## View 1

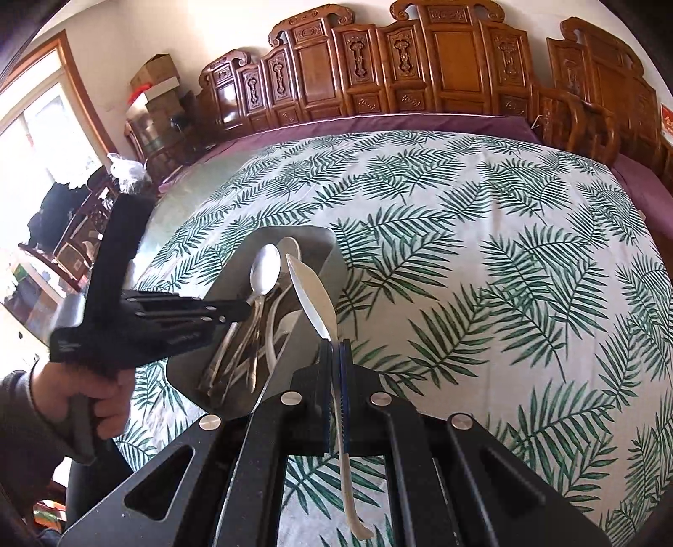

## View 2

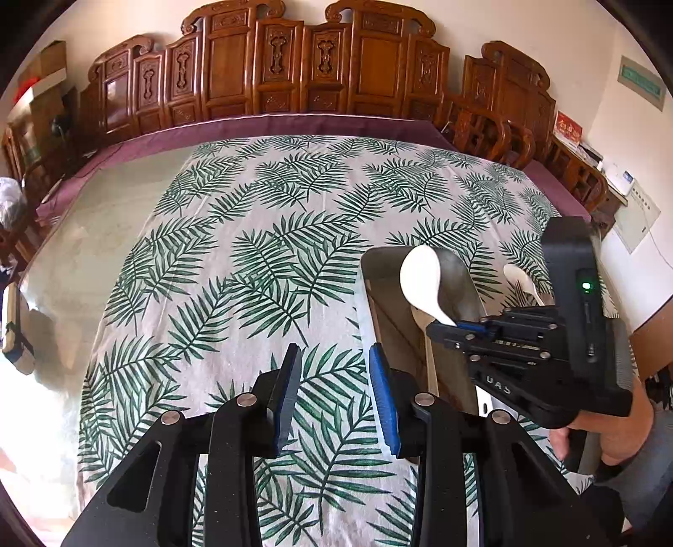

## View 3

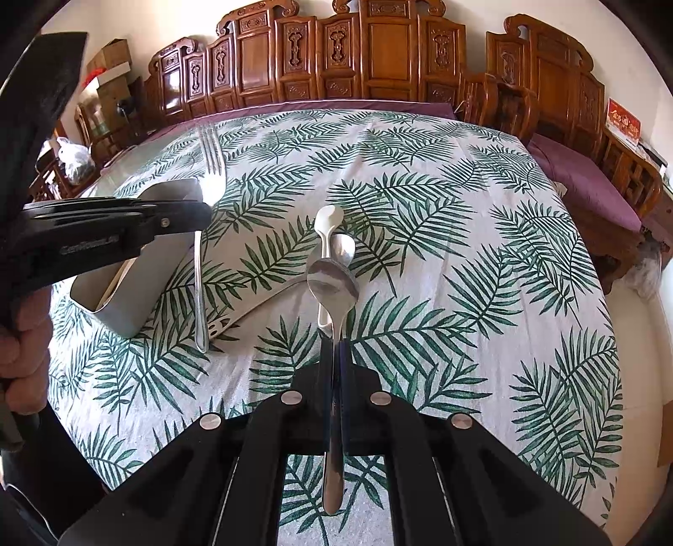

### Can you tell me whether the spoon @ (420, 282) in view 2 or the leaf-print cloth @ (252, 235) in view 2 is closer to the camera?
spoon

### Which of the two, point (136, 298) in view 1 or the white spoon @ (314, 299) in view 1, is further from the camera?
point (136, 298) in view 1

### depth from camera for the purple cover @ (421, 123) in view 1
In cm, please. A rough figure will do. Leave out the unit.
83

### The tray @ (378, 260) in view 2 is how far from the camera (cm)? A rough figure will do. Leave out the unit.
28

